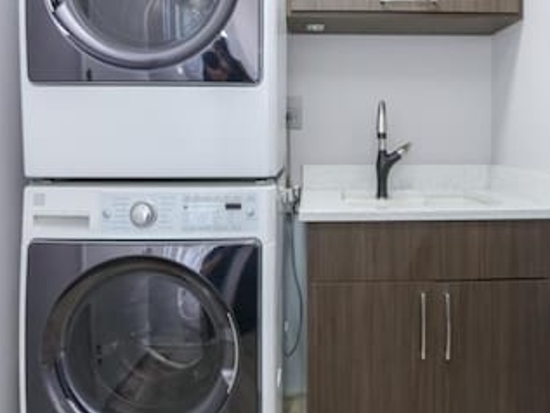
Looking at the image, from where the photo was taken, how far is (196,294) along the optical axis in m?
1.57

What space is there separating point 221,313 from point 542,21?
136cm

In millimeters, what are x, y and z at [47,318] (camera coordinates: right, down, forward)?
(-549, 269, 1612)

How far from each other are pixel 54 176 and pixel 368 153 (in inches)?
51.2

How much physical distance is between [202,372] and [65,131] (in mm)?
713

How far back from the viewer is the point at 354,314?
180cm

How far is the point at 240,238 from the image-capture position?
1542 millimetres

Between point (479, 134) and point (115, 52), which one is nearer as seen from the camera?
point (115, 52)

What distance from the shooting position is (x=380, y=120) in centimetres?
230

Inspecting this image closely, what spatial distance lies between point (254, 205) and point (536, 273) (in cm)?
91

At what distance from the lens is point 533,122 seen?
189 centimetres

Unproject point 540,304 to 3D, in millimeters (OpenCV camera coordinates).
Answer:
(825, 309, 1738)

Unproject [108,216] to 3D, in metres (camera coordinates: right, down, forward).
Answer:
(-0.41, 0.02, 1.57)

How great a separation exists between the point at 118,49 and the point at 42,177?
387 millimetres

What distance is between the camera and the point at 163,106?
5.06 feet

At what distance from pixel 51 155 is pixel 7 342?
54 cm

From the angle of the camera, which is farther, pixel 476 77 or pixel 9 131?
pixel 476 77

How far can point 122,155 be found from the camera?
158 centimetres

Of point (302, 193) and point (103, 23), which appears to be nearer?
point (103, 23)

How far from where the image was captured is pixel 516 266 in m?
1.74

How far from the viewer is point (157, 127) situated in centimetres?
155
